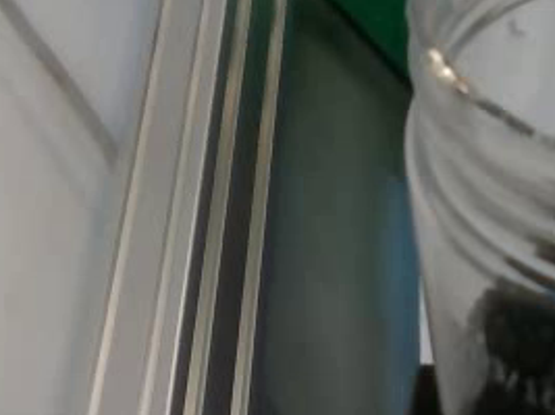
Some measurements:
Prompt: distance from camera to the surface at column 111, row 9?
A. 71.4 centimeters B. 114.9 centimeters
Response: A

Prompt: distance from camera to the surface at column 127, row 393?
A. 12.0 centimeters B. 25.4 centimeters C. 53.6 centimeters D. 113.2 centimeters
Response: C

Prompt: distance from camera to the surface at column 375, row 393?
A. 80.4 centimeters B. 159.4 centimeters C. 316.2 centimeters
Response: A

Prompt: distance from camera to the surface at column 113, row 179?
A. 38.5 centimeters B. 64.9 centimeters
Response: B

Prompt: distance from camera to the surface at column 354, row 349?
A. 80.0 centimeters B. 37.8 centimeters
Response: A

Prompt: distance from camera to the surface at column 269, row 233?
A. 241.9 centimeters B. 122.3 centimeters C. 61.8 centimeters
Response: C

